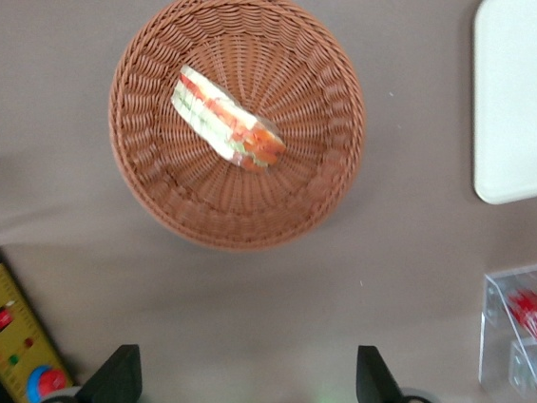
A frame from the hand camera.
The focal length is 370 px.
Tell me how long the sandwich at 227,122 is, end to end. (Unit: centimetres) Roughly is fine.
14 centimetres

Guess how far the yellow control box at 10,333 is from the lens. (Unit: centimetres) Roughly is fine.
50 centimetres

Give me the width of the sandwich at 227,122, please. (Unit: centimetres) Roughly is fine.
5 centimetres

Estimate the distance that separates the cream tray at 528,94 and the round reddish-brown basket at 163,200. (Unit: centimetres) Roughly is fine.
49 centimetres

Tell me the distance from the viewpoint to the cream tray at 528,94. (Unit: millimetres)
475 millimetres

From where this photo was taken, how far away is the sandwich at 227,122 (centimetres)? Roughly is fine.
37 centimetres

